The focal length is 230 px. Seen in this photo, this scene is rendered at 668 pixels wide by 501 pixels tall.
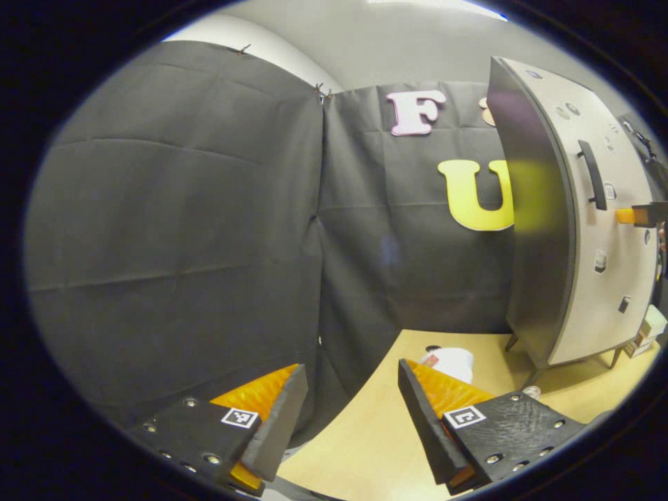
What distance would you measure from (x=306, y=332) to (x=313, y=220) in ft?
1.735

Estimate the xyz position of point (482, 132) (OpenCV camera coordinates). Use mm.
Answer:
(636, -601, 682)

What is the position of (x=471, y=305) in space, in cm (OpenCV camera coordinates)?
(50.6, 23.3, 68.7)

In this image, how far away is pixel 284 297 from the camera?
0.769m

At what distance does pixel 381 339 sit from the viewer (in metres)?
0.850

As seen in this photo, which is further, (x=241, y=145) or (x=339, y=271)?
(x=339, y=271)

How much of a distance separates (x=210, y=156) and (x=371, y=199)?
0.639 meters

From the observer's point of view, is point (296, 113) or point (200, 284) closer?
point (200, 284)

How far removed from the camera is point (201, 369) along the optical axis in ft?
1.587

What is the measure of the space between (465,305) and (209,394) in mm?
958

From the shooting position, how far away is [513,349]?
490mm

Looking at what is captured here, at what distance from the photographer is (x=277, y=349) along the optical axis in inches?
27.61

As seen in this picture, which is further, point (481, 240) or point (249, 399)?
point (481, 240)

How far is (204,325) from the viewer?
535 mm

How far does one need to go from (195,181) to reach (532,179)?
0.891 meters

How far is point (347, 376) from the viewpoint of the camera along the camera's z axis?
3.126 feet

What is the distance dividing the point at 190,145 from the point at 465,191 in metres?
0.970

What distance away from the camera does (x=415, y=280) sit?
77.5 cm

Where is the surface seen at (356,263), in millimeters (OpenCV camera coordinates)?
(90, 58, 879)

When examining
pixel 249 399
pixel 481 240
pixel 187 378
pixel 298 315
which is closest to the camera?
pixel 249 399

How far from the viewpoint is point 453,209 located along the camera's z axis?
0.714m

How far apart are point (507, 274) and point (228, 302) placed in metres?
0.949

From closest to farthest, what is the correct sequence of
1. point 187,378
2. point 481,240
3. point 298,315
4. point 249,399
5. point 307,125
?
point 249,399 < point 187,378 < point 481,240 < point 298,315 < point 307,125
